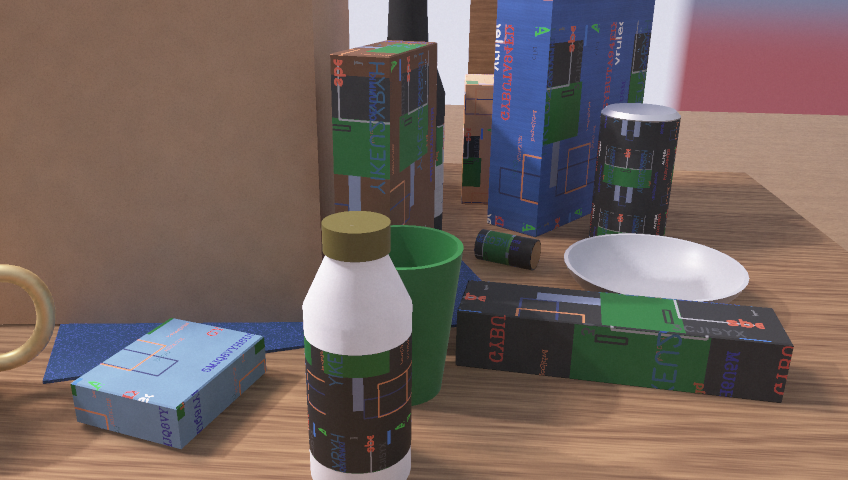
(1) I want the one farther from the camera, the surface at <620, 146> or the box near <624, 340>. Tell me briefly.
Solution: That's the surface at <620, 146>.
(2) Which is nearest the camera out of the bowl near <655, 268> and the surface at <261, 137>? Tell me briefly.
Solution: the surface at <261, 137>
(3) Report the depth value at the bottle near <358, 354>. I need it in cm. Roughly is fine. Tell me briefly.
Solution: Around 31 cm.
(4) Which is closer to where the photo was taken from, the surface at <775, 233> or the surface at <69, 166>? Tell me briefly.
Solution: The surface at <69, 166> is nearer the lens.
(5) how far apart the bowl near <655, 268> and the surface at <261, 137>
I need it in cm. Roughly is fine. Tell me briefly.
Solution: 33 cm
(6) What distance separates the surface at <485, 300> from the camera in cm? Roughly is fine. Tell me briefly.
Solution: Close to 45 cm.
